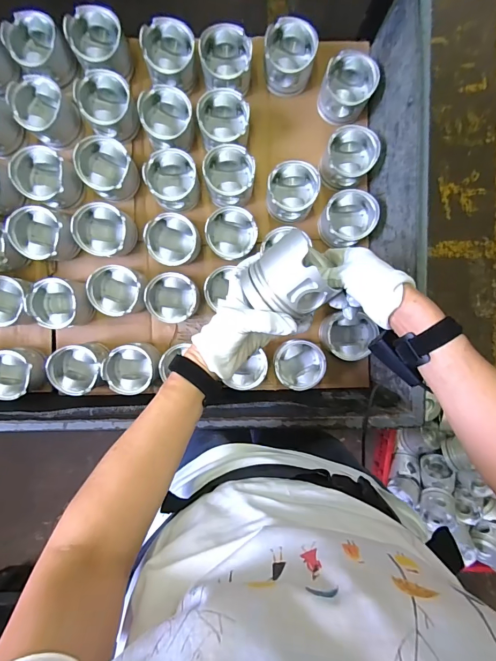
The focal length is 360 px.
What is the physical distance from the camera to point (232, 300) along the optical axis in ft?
1.455

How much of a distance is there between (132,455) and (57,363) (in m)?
0.419

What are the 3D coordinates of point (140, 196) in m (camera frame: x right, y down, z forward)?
(-0.214, -0.266, 0.720)

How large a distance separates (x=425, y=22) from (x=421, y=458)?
104.6 cm

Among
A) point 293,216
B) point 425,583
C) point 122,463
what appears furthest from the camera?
point 293,216

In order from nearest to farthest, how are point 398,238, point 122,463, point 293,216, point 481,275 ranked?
1. point 122,463
2. point 398,238
3. point 293,216
4. point 481,275

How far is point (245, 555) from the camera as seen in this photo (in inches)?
10.72

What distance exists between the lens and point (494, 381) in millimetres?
342

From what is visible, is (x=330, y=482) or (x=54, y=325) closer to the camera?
(x=330, y=482)

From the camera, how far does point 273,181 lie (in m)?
0.700

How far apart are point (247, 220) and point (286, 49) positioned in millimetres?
335

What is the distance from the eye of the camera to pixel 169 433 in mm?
372

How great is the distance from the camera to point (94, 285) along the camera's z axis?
2.213 ft

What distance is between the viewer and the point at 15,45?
0.642 meters

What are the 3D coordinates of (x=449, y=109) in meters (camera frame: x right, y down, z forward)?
(0.668, -0.736, 1.206)

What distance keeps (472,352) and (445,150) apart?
114.5 cm

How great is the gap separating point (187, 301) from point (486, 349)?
3.529 ft

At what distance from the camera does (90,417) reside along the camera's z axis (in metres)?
0.580

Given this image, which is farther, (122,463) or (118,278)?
(118,278)

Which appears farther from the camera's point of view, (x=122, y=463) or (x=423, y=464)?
(x=423, y=464)

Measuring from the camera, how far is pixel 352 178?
684mm

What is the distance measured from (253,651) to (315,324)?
0.606 meters

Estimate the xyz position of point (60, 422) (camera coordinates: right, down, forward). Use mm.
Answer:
(-298, 146, 579)
